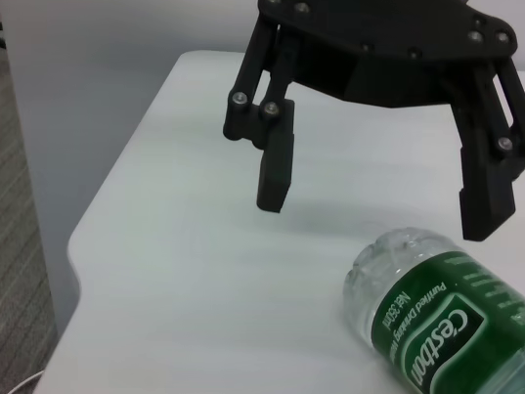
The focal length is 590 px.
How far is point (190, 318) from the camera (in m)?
0.301
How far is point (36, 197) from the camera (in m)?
0.808
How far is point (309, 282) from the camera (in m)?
0.330
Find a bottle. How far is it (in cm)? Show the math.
Position in the image: (463, 337)
Edges: (413, 388), (516, 292)
Size in the image = sqrt((516 - 413)**2 + (388 - 292)**2) = 141 px
Actual size ~ 5.5 cm
Distance = focal length * actual size / size in the image = 590 * 5.5 / 141 = 23.0 cm
